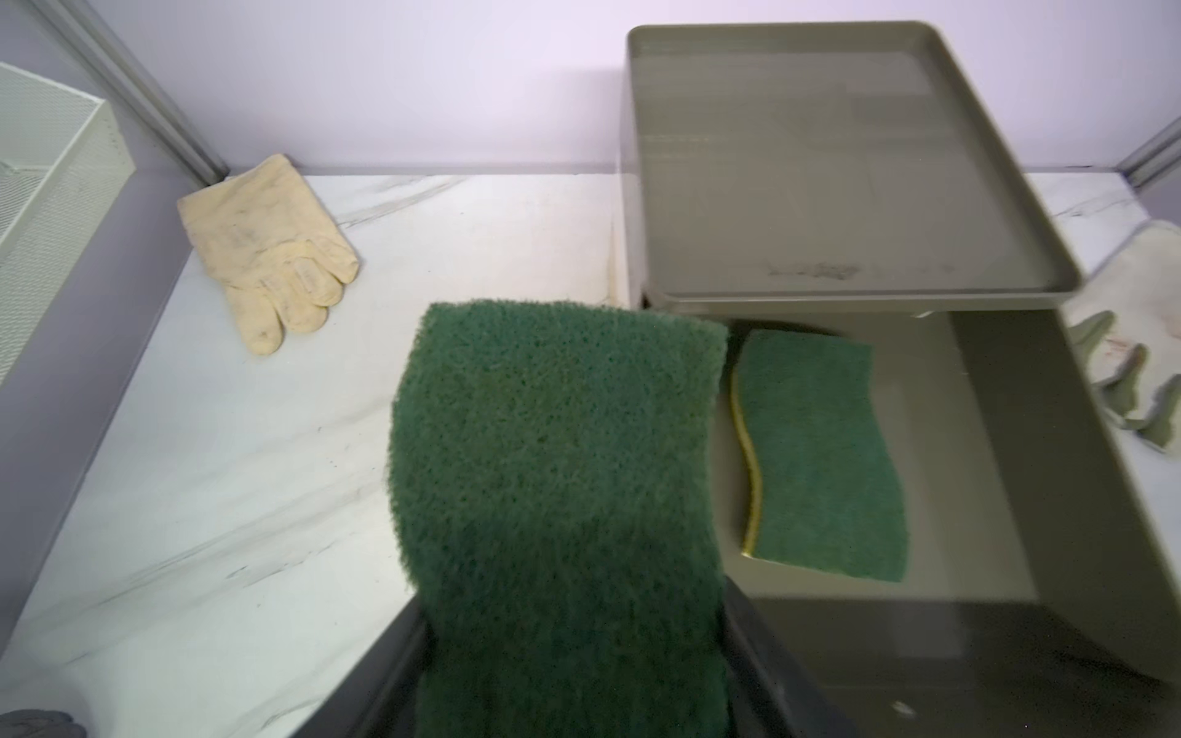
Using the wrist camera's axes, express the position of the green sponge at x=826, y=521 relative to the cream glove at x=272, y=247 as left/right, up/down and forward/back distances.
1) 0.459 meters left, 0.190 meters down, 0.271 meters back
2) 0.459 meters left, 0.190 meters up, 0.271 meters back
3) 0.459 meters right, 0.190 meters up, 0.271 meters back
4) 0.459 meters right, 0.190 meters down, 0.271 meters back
4) 0.459 meters right, 0.190 meters down, 0.271 meters back

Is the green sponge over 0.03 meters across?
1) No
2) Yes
2) Yes

